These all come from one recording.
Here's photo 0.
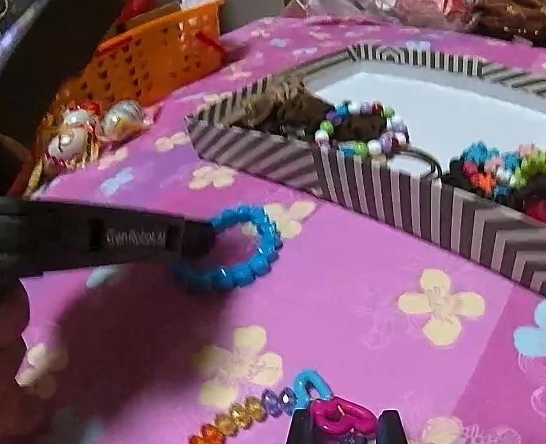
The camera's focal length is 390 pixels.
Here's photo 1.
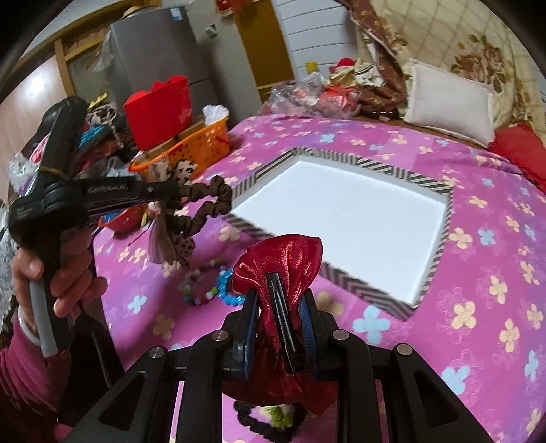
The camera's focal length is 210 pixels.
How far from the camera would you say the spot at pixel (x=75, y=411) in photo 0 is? 15.6 centimetres
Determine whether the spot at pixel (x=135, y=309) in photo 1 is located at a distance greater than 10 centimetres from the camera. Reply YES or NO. YES
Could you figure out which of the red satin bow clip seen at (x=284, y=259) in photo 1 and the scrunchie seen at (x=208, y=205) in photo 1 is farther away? The scrunchie
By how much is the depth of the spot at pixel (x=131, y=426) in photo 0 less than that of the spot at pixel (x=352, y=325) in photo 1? 4.7 centimetres
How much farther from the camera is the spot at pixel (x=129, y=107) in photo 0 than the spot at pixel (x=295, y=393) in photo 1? 34.0 centimetres
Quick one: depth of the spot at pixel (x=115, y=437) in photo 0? 14.0 centimetres
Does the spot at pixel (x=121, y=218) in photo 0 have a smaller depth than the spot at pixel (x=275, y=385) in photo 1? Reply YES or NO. NO
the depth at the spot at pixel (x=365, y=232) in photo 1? 26.5 centimetres
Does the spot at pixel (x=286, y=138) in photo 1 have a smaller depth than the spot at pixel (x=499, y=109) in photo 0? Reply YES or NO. NO
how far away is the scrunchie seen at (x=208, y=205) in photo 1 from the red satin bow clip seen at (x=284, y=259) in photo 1 14.6 centimetres
